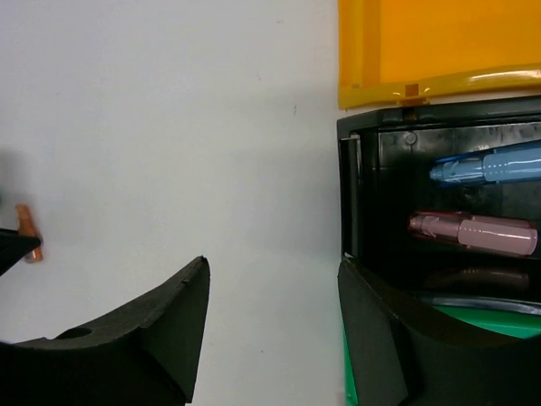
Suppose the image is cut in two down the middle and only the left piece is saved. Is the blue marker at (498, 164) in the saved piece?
No
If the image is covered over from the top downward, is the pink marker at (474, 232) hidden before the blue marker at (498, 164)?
No
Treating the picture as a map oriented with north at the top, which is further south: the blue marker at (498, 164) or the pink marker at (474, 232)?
The pink marker
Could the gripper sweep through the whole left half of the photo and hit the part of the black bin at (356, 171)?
No
